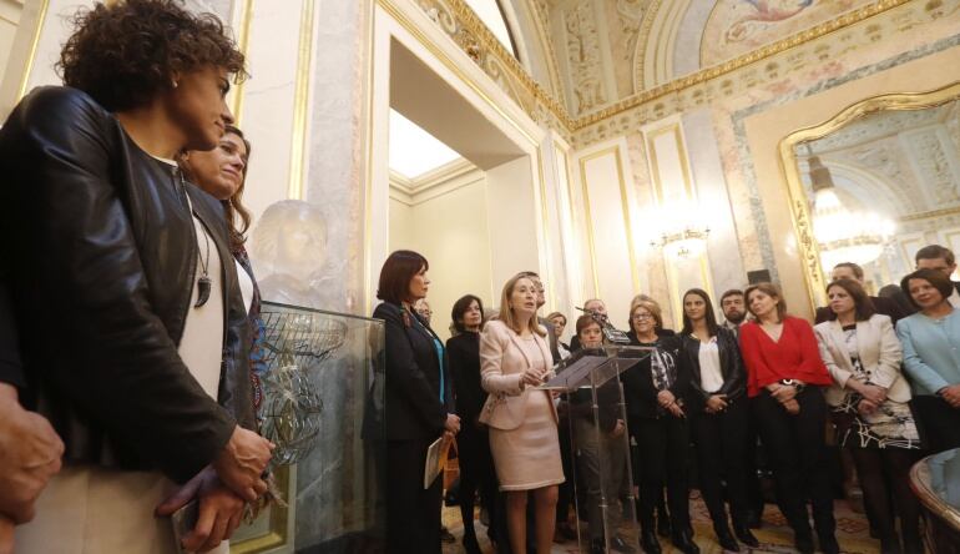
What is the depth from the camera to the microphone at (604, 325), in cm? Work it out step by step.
Edge pixels: (576, 308), (628, 343)
Actual span across the view ≈ 39.5 cm
Span in the image = √((628 - 576)² + (343 - 308)²) = 63 px
Focal length ≈ 470 px
Depth = focal length · actual span / span in the image = 470 · 39.5 / 63 = 294.7 cm
